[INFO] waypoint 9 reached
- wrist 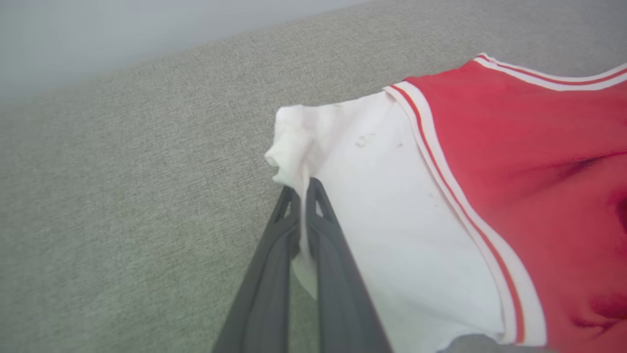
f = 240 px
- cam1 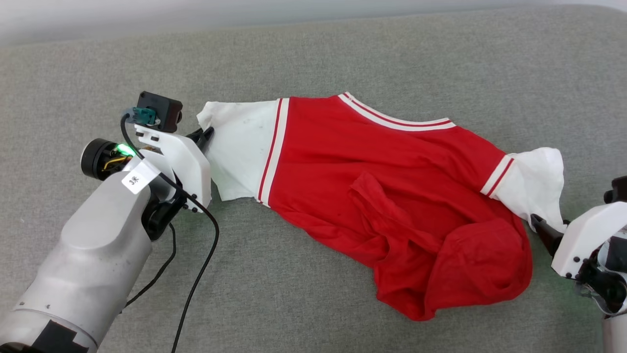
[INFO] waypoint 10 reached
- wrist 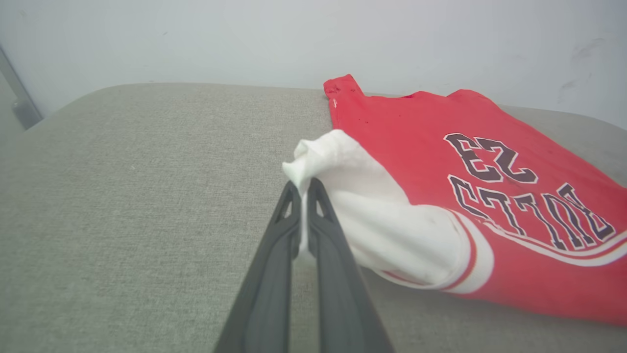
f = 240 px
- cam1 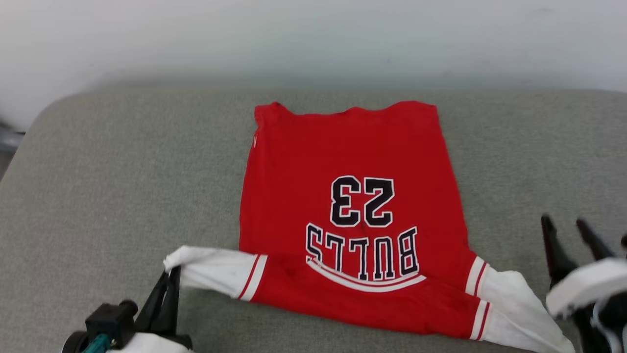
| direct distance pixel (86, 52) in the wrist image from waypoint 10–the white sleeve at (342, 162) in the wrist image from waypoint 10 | 73.2 cm |
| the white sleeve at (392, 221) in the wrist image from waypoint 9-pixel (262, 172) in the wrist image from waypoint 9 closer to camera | The white sleeve at (392, 221) in the wrist image from waypoint 9 |
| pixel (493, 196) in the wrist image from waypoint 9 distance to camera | 13.4 cm |
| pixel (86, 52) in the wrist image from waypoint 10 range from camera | 52.3 cm |
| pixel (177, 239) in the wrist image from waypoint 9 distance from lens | 12.8 cm |
